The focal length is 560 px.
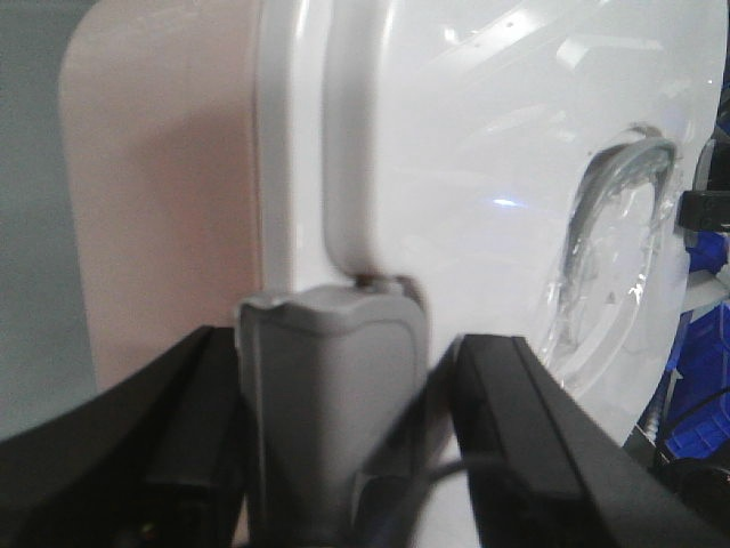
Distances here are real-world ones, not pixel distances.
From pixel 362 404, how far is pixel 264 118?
4.7cm

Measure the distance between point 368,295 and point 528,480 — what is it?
3.5 centimetres

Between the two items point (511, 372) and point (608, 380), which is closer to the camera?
point (511, 372)

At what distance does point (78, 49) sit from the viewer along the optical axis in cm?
10.9

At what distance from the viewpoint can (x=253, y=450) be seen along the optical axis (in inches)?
3.62

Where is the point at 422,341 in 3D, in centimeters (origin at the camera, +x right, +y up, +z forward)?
(1.3, -1.7, 10.1)

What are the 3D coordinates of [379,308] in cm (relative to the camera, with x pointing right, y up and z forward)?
(0.4, -1.0, 9.0)

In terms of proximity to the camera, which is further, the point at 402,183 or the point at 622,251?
the point at 622,251

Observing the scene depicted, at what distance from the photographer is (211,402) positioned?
0.087 meters

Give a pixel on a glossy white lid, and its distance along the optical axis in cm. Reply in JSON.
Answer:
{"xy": [479, 171], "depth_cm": 11.6}

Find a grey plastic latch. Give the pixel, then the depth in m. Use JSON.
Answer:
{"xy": [332, 378], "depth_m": 0.085}

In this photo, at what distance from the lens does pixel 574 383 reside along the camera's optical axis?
21.3cm

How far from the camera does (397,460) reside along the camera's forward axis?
102 millimetres

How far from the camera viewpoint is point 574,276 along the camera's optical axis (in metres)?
0.176

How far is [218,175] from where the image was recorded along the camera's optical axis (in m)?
0.094

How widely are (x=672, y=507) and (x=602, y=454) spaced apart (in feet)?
0.037

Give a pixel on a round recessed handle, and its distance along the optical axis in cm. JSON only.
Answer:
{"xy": [617, 251], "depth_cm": 20.3}

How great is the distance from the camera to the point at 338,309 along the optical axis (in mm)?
82

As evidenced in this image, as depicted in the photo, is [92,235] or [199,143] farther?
[92,235]

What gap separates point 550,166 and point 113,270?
0.345ft
